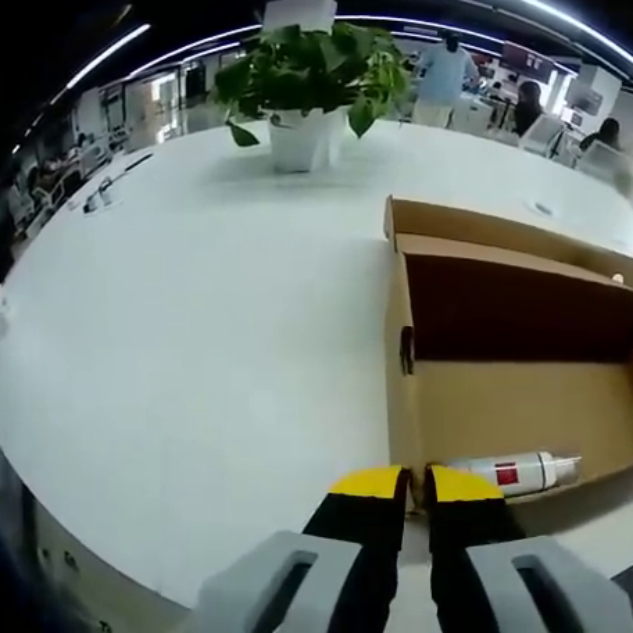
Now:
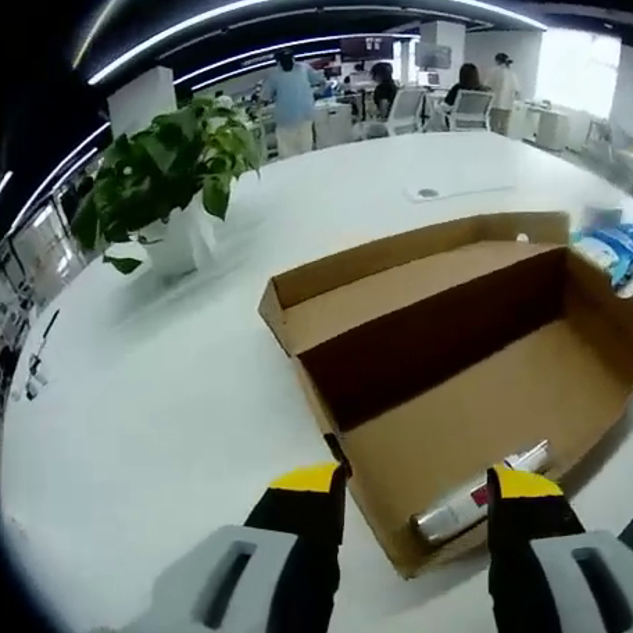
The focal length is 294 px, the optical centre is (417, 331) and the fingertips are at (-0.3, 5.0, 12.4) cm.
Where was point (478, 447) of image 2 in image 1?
[517, 431]
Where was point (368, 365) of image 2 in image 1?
[455, 305]
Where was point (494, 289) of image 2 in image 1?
[586, 300]
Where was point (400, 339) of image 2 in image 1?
[493, 296]
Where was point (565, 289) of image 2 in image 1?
out of view
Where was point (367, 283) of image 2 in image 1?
[471, 246]
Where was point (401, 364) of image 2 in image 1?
[481, 323]
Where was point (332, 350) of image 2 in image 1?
[434, 270]
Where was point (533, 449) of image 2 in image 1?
[567, 458]
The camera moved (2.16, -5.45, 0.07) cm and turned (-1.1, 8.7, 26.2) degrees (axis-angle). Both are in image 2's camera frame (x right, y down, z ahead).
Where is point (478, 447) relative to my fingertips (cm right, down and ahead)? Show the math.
In image 1: (517, 431)
Lens distortion: small
Without the rotation = (517, 431) rotated by (1.1, -8.7, -26.2) degrees = (501, 379)
Disparity in y = 379 − 447 = -68 px
Pixels from centre = 379 − 331 = 48 px
Depth = (focal length × move down − pixels from centre × move ahead) ÷ disparity = (294 × (-5.45) − 48 × 0.07) ÷ (-68) = (-1602.3 − 3.36) ÷ (-68) = -1605.66 ÷ (-68) = 23.6 cm
Right of the camera ≈ 5.2 cm
Down from the camera ≈ 10.0 cm
Offset = (right, down, depth) − fingertips = (5.2, 10.0, 23.6) − (-0.3, 5.0, 12.4) = (5.5, 5.0, 11.2) cm
If I closed now, would that point be between the fingertips? no
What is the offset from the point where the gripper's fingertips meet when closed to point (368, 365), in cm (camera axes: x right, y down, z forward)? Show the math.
In image 1: (455, 305)
Lens distortion: small
Without the rotation = (455, 305) rotated by (1.1, -8.7, -26.2) degrees = (395, 296)
Disparity in y = 296 − 365 = -69 px
Pixels from centre = 296 − 331 = -35 px
Depth = (focal length × move down − pixels from centre × move ahead) ÷ disparity = (294 × (-5.45) − (-35) × 0.07) ÷ (-69) = (-1602.3 − (-2.45)) ÷ (-69) = -1599.85 ÷ (-69) = 23.2 cm
Right of the camera = (x − centre x) × depth ÷ focal length = (368 − 417) × 23.2 ÷ 294 = -3.9 cm
Down from the camera = (y − centre y) × depth ÷ focal length = (365 − 331) × 23.2 ÷ 294 = 2.7 cm
Offset = (right, down, depth) − fingertips = (-3.9, 2.7, 23.2) − (-0.3, 5.0, 12.4) = (-3.6, -2.3, 10.8) cm
If I closed now, would that point be between the fingertips? no
